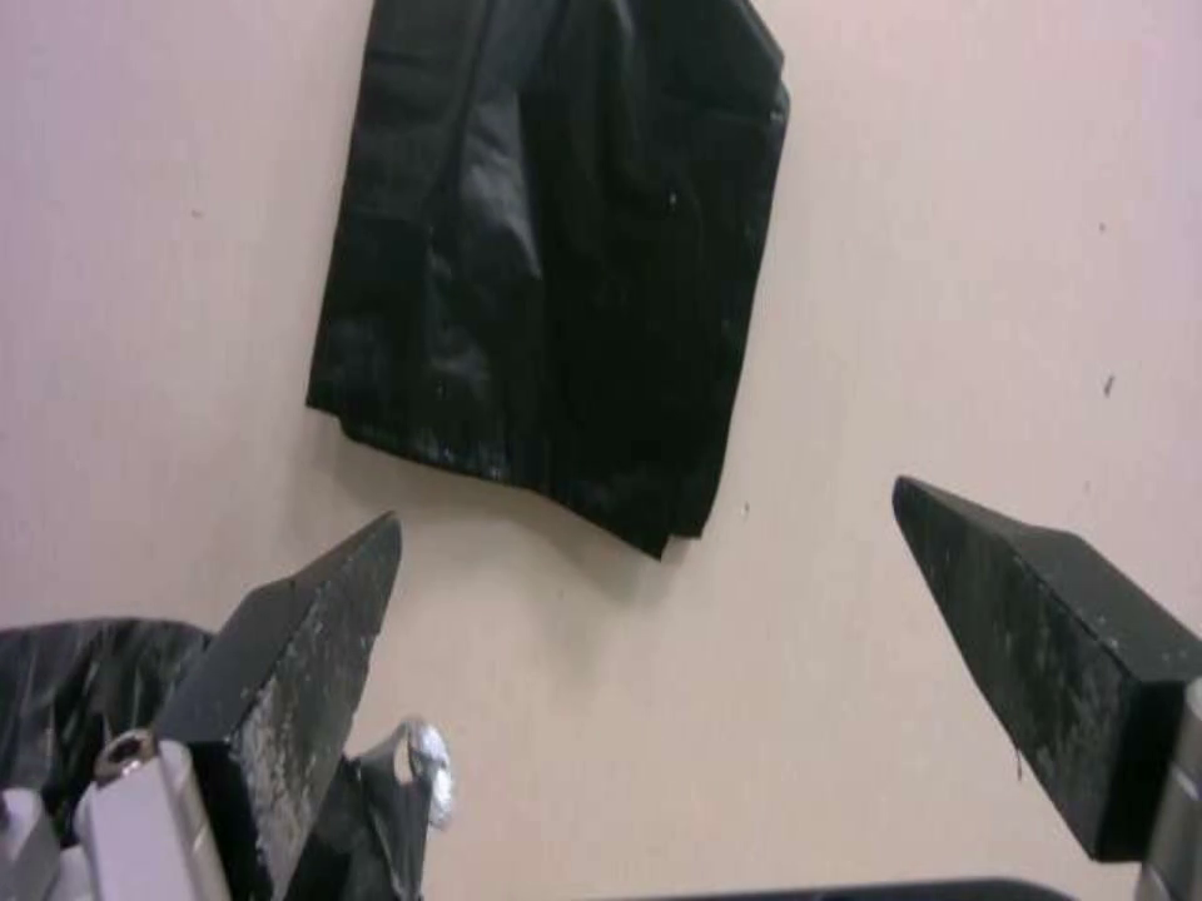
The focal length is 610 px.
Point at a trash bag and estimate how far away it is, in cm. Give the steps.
Pixel: (561, 170)
Opposite edges: (339, 216), (754, 287)
Span in pixels = √((754 - 339)² + (287 - 216)²) = 421 px
Physical span ≈ 30.8 cm
Depth = focal length × physical span / span in pixels = 610 × 30.8 / 421 = 44.6 cm
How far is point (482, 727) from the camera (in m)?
0.560
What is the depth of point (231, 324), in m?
0.529
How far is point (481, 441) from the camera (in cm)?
47.0
